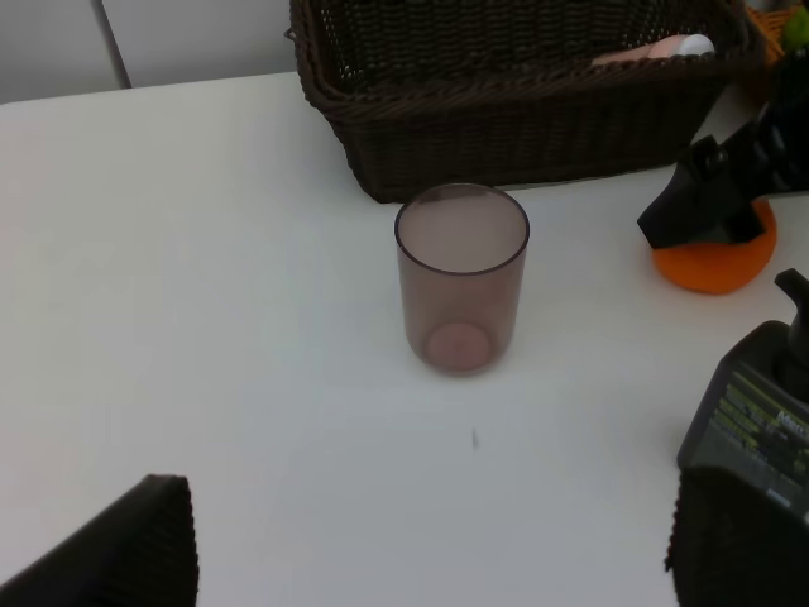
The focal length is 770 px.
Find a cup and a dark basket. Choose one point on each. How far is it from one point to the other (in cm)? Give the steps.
Cup: pixel (462, 233), depth ≈ 42.8 cm
Dark basket: pixel (436, 91), depth ≈ 46.7 cm
Offset in the image plane ≈ 9.0 cm
Depth offset = 46.7 − 42.8 = 3.9 cm
Distance = √(offset in the image plane² + depth offset²) = √(9.0² + 3.9²) = 9.8 cm
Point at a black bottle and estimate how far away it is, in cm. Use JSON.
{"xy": [748, 430], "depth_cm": 34.8}
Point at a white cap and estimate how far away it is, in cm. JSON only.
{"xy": [695, 44], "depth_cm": 51.3}
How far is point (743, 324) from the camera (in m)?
0.476
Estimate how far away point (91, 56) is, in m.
0.681
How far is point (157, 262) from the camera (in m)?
0.527
